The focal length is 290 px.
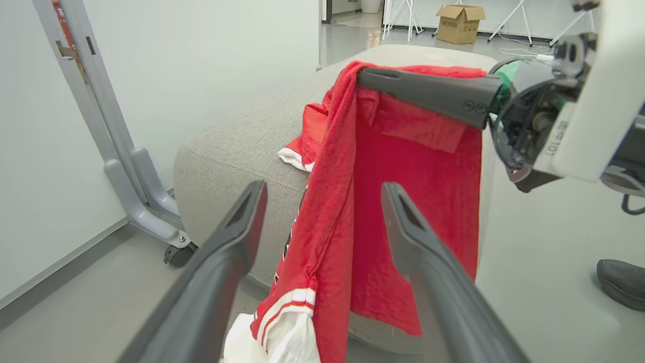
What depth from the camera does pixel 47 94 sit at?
0.510 metres

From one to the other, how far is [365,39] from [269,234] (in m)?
3.642

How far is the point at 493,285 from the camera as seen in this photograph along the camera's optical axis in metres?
0.669

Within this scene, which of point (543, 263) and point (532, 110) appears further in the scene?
point (543, 263)

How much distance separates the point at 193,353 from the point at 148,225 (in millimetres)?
771

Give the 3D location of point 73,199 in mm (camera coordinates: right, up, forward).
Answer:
(-542, -40, 603)

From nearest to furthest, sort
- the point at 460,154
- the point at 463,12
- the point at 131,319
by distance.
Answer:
the point at 460,154, the point at 131,319, the point at 463,12

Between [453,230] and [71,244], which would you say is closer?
[453,230]

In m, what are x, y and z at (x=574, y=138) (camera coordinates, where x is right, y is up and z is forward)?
(0.102, 0.017, 0.115)

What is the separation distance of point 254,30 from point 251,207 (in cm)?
101.9

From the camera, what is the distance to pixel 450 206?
18.9 cm

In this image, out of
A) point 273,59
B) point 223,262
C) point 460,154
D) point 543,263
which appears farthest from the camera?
point 273,59

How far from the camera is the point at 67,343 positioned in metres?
0.537

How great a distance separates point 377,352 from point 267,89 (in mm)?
922

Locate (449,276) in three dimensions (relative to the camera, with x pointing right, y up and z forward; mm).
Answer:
(30, -22, 69)

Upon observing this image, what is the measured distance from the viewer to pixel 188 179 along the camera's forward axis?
513mm

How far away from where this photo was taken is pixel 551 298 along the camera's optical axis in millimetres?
641

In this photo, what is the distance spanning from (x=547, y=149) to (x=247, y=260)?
0.136 m

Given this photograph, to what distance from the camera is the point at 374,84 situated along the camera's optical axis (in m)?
0.171

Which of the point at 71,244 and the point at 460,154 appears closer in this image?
the point at 460,154

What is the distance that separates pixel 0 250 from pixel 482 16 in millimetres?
3227

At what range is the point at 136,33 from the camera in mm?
619

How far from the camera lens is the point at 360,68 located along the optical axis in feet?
0.567
